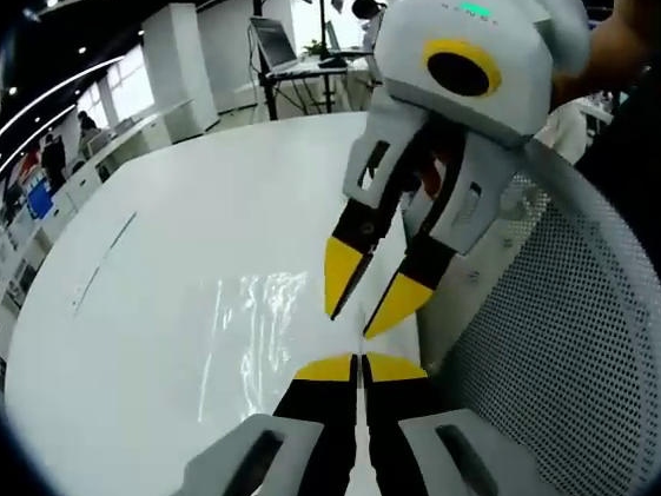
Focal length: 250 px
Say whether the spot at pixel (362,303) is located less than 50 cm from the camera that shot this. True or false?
True.

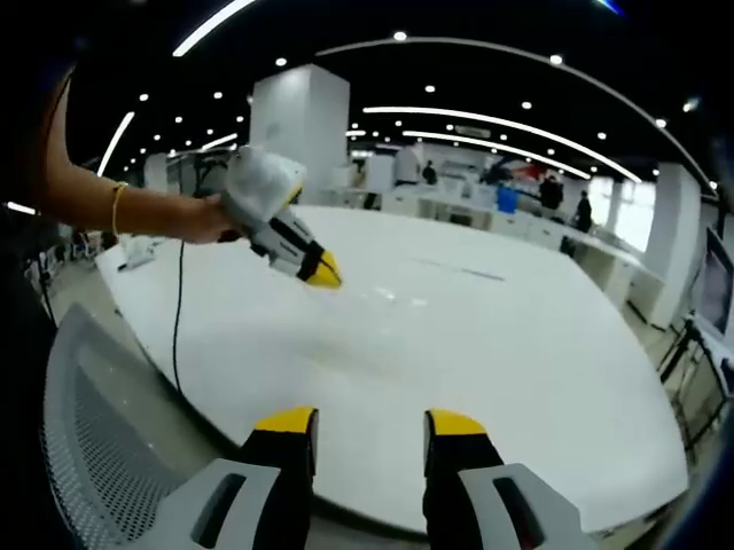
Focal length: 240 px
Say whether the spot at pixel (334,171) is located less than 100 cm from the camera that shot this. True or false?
False.

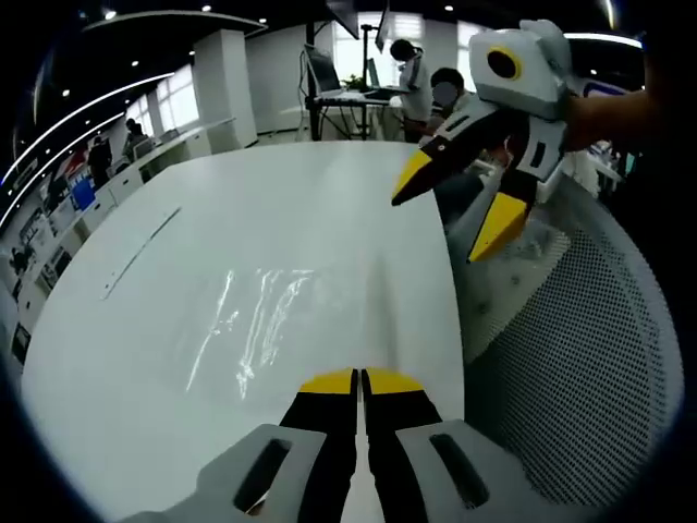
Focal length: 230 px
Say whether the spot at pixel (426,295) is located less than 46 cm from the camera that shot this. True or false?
True.

